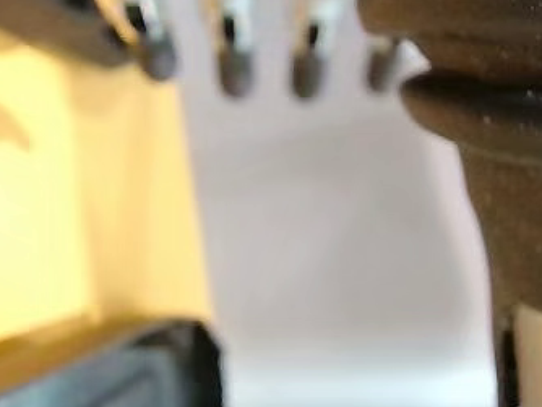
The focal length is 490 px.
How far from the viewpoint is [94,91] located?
0.290 meters

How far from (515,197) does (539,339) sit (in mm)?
16

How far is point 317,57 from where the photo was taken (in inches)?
6.09

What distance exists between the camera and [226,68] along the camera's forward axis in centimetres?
16.7

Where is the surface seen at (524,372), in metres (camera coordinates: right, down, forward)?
(0.030, 0.020, 0.060)

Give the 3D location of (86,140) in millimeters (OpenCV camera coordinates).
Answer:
(-104, -36, 272)

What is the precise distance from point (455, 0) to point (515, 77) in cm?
1.1

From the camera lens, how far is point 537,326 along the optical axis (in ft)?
0.187

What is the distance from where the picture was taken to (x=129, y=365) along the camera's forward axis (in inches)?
10.15

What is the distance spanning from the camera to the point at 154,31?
14.2cm

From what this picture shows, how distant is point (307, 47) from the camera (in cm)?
15.0

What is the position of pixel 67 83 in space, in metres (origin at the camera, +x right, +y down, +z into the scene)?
(-0.111, -0.065, 0.261)

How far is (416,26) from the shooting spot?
63mm

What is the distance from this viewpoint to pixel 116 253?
288 mm
